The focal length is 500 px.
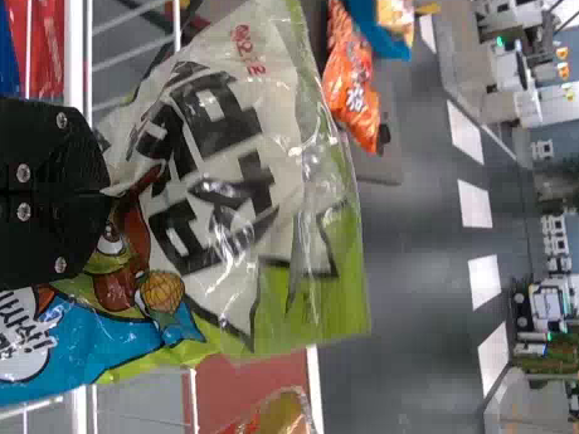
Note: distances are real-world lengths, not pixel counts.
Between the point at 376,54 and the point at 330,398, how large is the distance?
1.862 m

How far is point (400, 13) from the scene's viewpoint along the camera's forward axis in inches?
49.04

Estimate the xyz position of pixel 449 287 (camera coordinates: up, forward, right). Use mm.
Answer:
(-641, 4608, 1463)

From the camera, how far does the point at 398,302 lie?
3566mm

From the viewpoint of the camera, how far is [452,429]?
4148 mm

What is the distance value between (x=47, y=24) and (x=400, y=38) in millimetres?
1155

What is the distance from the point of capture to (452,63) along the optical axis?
560.7 cm

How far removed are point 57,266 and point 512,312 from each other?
288.60 inches

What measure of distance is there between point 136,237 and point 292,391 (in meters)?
0.094

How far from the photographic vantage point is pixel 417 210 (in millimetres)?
4146

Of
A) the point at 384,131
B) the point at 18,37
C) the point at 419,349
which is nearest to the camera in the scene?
the point at 18,37

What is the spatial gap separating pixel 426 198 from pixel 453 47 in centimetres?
223.9

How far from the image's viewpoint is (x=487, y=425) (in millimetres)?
5014

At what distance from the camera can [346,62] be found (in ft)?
3.558

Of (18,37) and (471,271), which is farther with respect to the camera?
(471,271)

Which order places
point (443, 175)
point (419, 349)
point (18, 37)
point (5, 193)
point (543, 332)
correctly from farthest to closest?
point (543, 332) > point (443, 175) > point (419, 349) > point (18, 37) > point (5, 193)

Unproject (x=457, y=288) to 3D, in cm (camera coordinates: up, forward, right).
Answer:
(-67.8, 479.0, 159.2)

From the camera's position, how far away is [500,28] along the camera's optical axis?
722.1cm

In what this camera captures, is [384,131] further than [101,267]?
Yes

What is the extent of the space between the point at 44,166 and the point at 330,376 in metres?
2.661

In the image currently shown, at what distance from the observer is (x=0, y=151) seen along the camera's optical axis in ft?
0.414

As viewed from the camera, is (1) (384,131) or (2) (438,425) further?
(2) (438,425)

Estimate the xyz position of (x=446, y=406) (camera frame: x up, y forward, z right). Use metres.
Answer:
(-1.532, 4.101, 1.260)
